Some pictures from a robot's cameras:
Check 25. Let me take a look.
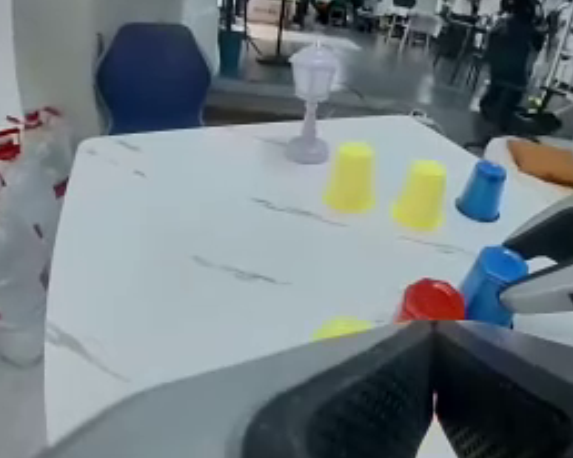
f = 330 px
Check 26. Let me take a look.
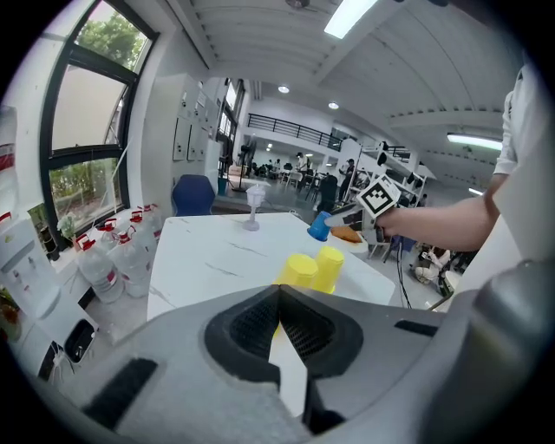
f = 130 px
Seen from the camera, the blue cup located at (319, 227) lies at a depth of 37.6 centimeters.
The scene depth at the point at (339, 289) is 34.1 centimeters.
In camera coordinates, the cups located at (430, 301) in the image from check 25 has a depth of 23.0 centimeters.
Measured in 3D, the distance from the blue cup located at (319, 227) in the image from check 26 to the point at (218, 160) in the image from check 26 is 255.7 centimeters.
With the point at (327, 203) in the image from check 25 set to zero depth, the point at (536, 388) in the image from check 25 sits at -40.9 centimeters.
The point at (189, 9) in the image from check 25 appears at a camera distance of 188.8 centimeters.
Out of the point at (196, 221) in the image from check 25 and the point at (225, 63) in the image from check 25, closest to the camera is the point at (196, 221) in the image from check 25.
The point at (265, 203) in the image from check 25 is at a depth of 46.6 centimeters.
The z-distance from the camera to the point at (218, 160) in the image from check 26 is 226.4 centimeters.
